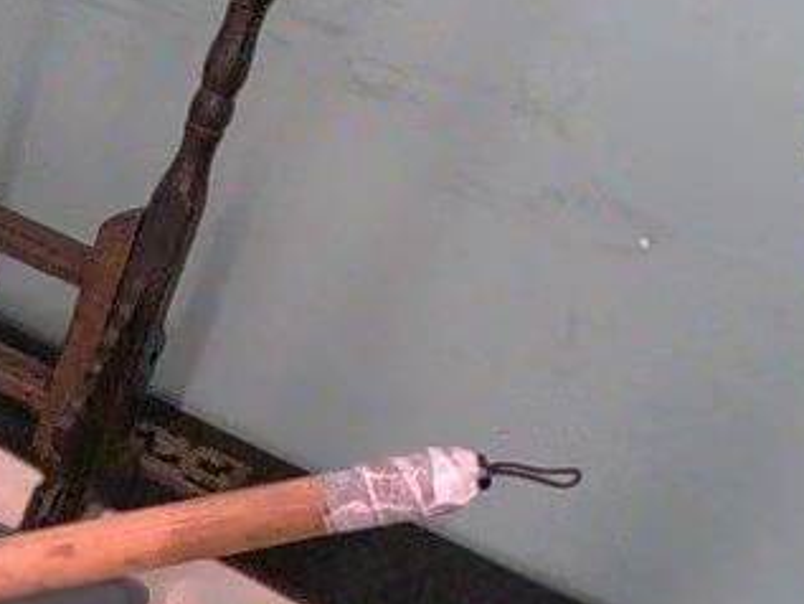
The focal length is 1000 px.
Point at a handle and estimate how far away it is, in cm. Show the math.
Pixel: (427, 483)
Endpoints: (210, 497), (223, 556)
Size in pixels = sqrt((223 - 210)^2 + (556 - 497)^2) = 60 px
Actual size ≈ 1.3 cm
Distance from the camera = focal length * actual size / size in pixels = 1000 * 1.3 / 60 = 21.7 cm
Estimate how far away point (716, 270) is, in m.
0.381
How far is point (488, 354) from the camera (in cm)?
41.8
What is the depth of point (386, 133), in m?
0.397
